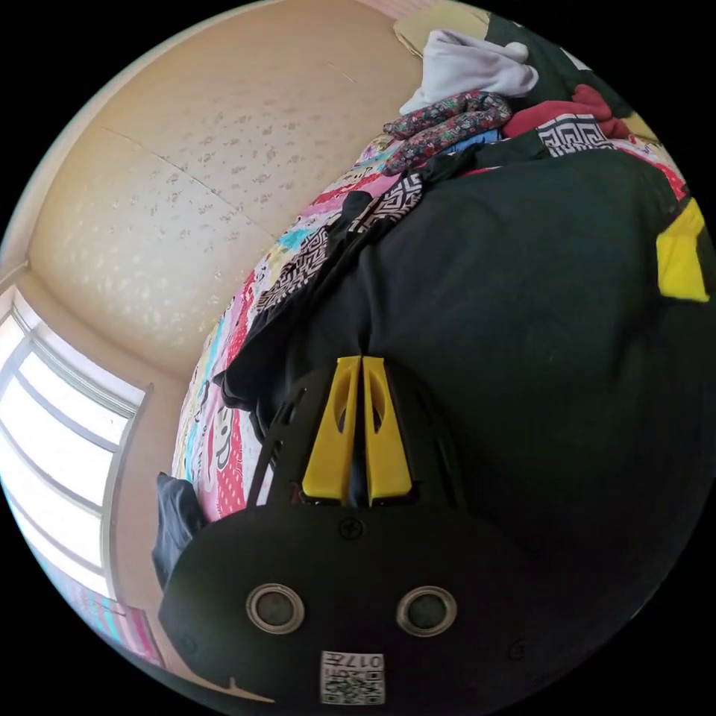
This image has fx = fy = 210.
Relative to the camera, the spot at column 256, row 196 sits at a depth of 36 inches.
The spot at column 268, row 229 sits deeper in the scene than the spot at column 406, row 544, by 40 inches.
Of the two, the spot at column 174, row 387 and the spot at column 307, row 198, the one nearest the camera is the spot at column 307, row 198.
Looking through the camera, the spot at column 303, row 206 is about 41 inches away.
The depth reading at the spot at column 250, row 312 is 24 inches.
